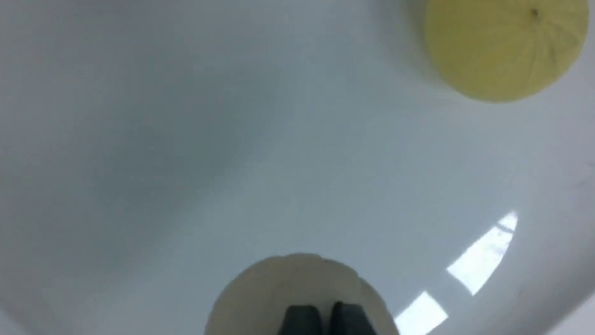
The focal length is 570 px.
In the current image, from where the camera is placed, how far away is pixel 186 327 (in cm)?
22.1

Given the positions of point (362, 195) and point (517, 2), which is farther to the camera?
point (362, 195)

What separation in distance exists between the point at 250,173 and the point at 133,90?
5.2 cm

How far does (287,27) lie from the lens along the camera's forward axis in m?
0.215

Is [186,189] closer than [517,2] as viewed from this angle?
No

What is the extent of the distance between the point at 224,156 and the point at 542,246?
140 mm

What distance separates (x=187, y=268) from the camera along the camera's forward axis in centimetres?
21.9

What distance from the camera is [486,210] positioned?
237 millimetres

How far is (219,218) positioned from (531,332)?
5.73 inches

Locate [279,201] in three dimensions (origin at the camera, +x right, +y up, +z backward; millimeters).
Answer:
(-7, -13, -222)

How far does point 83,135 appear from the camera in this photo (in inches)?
8.17

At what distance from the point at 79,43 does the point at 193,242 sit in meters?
0.082

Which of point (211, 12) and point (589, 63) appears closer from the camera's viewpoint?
point (211, 12)

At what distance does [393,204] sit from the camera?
0.230m

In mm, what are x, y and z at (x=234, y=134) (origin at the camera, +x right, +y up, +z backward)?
(-24, 12, -216)

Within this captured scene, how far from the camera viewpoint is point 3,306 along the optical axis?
20.9 cm

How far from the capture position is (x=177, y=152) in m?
0.214

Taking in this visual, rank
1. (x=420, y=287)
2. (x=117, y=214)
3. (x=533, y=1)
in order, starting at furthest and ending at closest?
(x=420, y=287) → (x=117, y=214) → (x=533, y=1)

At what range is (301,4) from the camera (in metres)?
0.215

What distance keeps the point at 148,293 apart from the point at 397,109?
120mm

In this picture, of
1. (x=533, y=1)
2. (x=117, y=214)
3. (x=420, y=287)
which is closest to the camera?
(x=533, y=1)

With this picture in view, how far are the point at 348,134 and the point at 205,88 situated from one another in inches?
2.26

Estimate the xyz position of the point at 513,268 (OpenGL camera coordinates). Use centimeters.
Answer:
(9.2, -4.3, -24.2)
